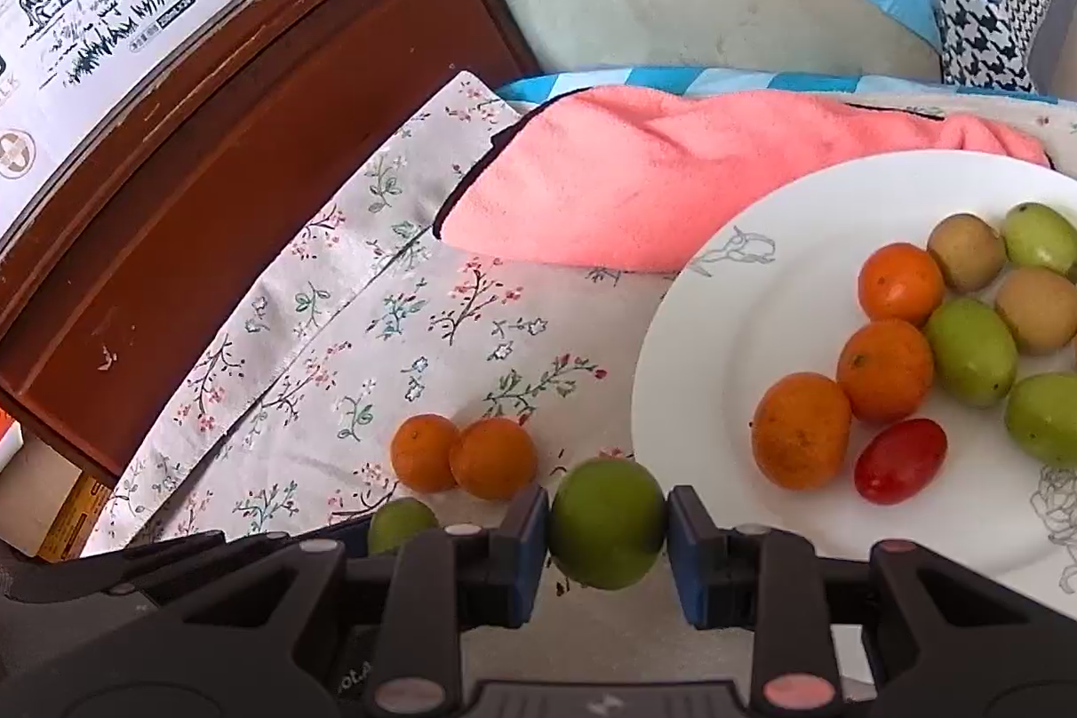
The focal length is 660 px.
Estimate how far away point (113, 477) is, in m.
0.353
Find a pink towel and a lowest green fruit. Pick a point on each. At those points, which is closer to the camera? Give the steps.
Pink towel: pixel (614, 174), depth ~ 30.4 cm
Lowest green fruit: pixel (610, 507), depth ~ 12.8 cm
Compare the depths: 12.8 < 30.4
Closer: lowest green fruit
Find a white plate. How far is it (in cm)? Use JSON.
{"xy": [762, 307], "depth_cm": 24.0}
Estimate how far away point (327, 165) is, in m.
0.405
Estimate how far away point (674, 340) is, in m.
0.239
